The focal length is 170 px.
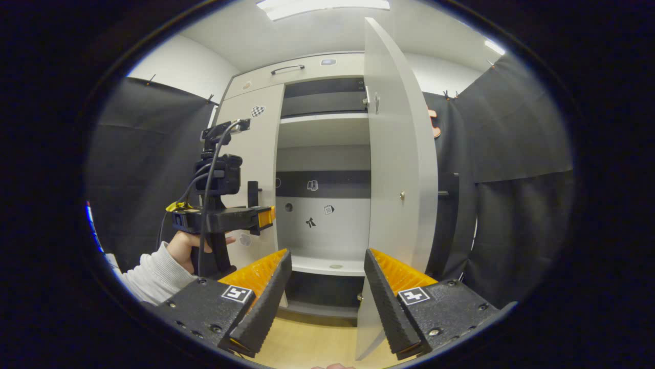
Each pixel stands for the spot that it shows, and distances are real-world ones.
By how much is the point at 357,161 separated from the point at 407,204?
0.540 m

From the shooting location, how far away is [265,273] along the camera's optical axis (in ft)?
0.321

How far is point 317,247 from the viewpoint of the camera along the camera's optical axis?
701 millimetres

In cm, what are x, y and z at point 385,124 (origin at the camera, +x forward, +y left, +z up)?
(19.4, -7.6, 9.6)

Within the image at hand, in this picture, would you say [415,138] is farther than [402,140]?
No

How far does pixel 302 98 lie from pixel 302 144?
209 mm

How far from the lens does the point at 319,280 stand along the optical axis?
0.561 metres

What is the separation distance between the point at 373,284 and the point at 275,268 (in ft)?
0.251

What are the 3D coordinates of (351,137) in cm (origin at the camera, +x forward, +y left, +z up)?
(51.9, -7.8, 19.4)

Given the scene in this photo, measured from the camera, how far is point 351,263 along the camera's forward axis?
50.1 cm

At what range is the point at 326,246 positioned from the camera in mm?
692

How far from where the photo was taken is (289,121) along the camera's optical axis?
0.401 meters

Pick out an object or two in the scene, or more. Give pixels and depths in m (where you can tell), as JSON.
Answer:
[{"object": "wooden floor", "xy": [312, 343]}, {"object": "dark handle", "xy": [287, 68], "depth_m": 0.404}, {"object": "inner back panel", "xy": [311, 222], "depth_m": 0.708}]

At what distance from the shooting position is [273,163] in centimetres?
38.8

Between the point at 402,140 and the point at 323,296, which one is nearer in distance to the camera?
the point at 402,140

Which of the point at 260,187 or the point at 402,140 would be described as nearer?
the point at 402,140

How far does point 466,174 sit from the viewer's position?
0.753 m

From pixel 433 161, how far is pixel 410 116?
4.2cm
